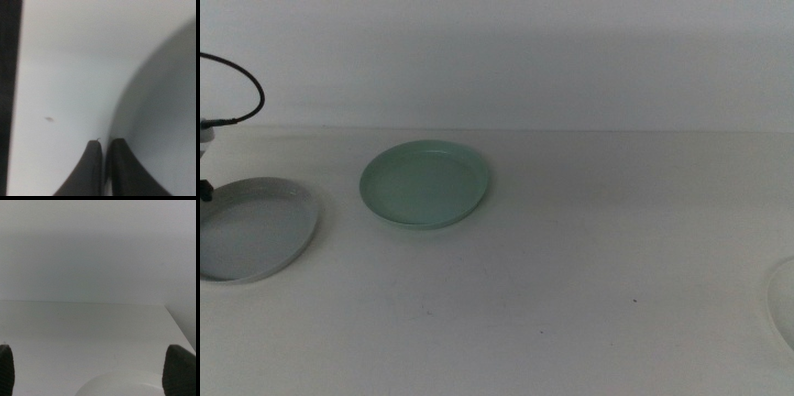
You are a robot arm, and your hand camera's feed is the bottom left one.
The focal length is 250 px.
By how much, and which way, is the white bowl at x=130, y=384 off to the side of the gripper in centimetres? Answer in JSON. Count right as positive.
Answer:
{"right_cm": 7.5}
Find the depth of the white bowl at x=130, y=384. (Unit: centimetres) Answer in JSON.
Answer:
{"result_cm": 37.3}
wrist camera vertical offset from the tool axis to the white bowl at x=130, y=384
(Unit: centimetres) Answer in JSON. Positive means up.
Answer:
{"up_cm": -18.2}
